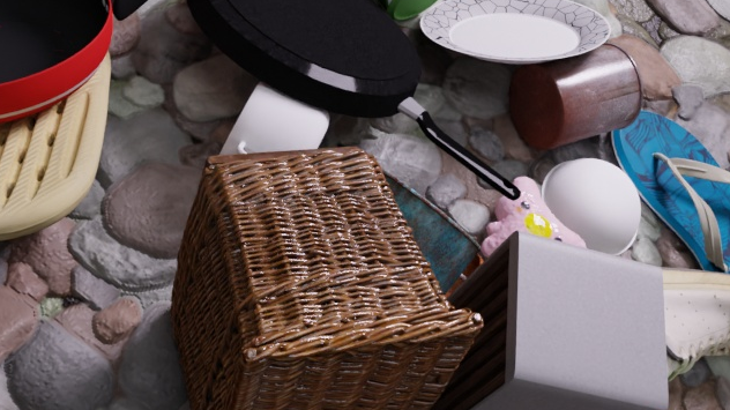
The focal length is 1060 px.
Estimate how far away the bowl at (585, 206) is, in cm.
104.9
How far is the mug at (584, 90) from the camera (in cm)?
107.2
